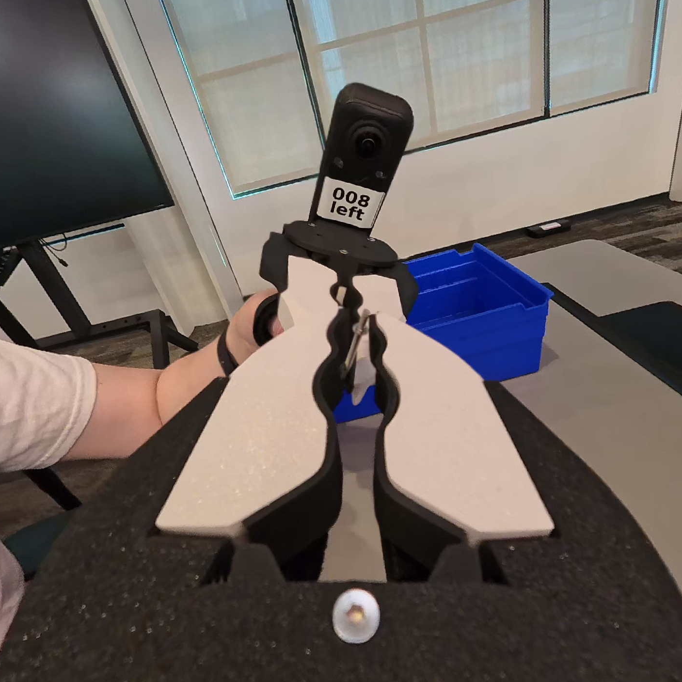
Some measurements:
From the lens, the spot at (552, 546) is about 0.06 m away.
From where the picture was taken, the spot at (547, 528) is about 0.06 m away.
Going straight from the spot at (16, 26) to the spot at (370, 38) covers 1.91 m.
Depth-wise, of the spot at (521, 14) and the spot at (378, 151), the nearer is the spot at (378, 151).
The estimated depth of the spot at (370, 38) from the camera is 2.45 m.
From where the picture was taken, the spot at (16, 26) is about 1.27 m away.
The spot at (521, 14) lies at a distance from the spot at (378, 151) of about 3.13 m.
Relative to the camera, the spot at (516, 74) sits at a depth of 2.56 m.
